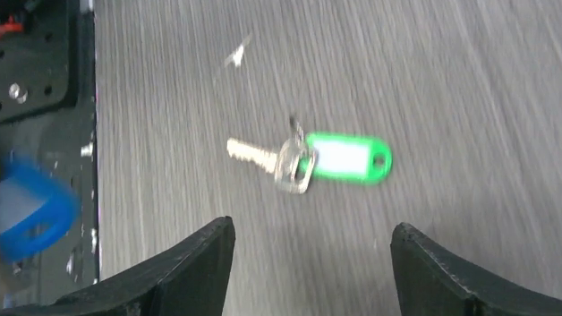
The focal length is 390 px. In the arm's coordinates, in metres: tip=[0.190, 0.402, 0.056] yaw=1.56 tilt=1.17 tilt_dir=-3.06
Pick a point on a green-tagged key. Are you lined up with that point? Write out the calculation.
Green-tagged key: at (353, 160)
Where the gripper would land if it went straight down: (329, 244)
Offset right in the picture ~ 0.014 m
Offset up in the picture ~ 0.039 m
Picture right, in the arm's axes = (cos(yaw), sin(yaw)) = (cos(1.56), sin(1.56)) = (0.011, 1.000)
Picture up, in the arm's axes = (-sin(yaw), cos(yaw)) = (-1.000, 0.011)
Move = offset right * picture right + offset up * picture up = 0.014 * (0.011, 1.000) + 0.039 * (-1.000, 0.011) = (-0.039, 0.014) m
New position = tip + move = (0.190, 0.402) + (-0.039, 0.014) = (0.151, 0.416) m
Length of the move = sqrt((-0.039)**2 + 0.014**2) = 0.041 m
Lined up (within 0.02 m)? 0.041 >= 0.02, so no
